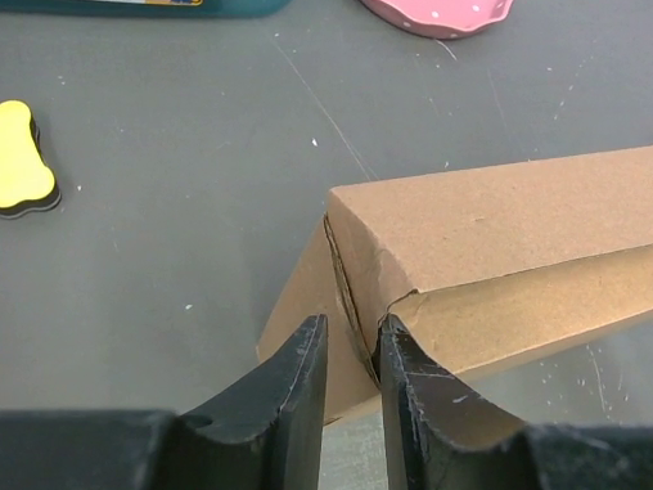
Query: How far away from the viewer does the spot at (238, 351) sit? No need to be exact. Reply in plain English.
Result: 0.32 meters from the camera.
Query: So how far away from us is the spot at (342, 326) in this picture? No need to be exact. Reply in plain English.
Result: Somewhere near 0.16 meters.
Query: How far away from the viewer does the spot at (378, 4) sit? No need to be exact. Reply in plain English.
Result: I'd say 0.45 meters.
